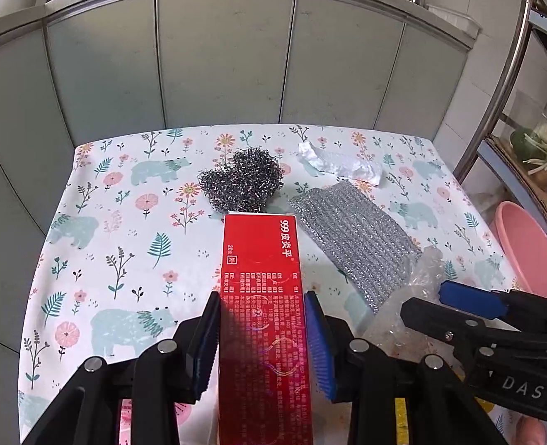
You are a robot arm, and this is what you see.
Let me know the depth of the red box at pixel (261, 326). Use millimeters. 109
Quick one: depth of pixel (293, 380) in millimeters? 95
What distance separates pixel (235, 299) from the camera in millimeters? 115
How far does pixel (81, 168) lie from the point of view of this shot in millimeters? 229
What's the distance from my viewpoint to pixel (263, 94) in millimeters? 777
For this image, determine the depth of pixel (327, 202). Use millimeters. 229
How far from the camera would you say pixel (206, 113) is in millimeters? 789
what is distance of pixel (257, 73) to the camera
Use millimeters. 716
